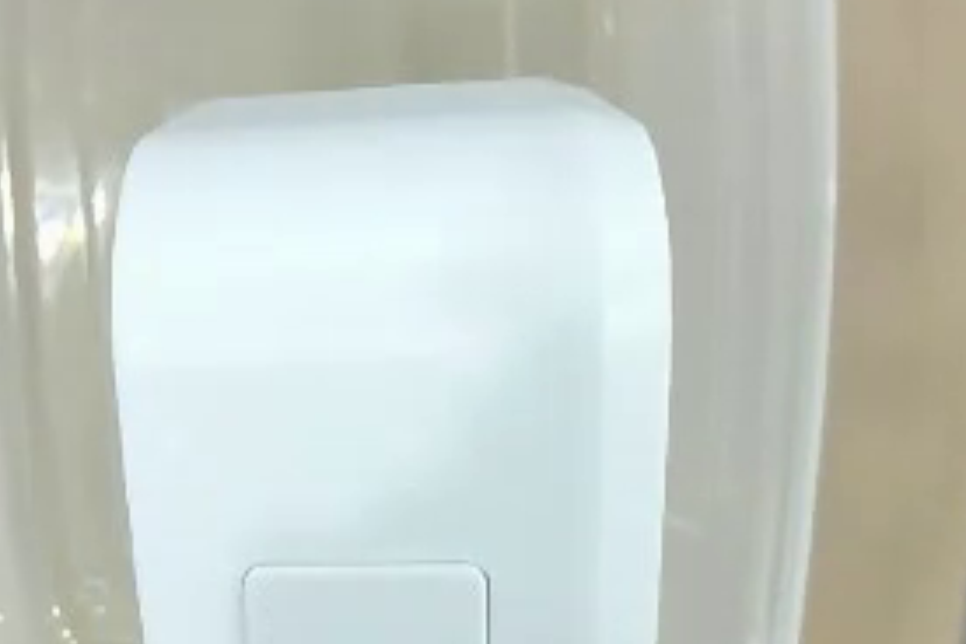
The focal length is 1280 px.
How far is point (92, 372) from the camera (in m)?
0.351
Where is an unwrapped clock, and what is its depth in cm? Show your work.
Pixel: (386, 491)
Edge pixels: (138, 598), (656, 598)
Span in the image = 656 - 138 = 518 px
Physical span: about 4.3 cm
Depth = focal length * physical span / span in the image = 1280 * 4.3 / 518 = 10.6 cm
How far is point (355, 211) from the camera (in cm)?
9.7
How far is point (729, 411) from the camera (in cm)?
28.8
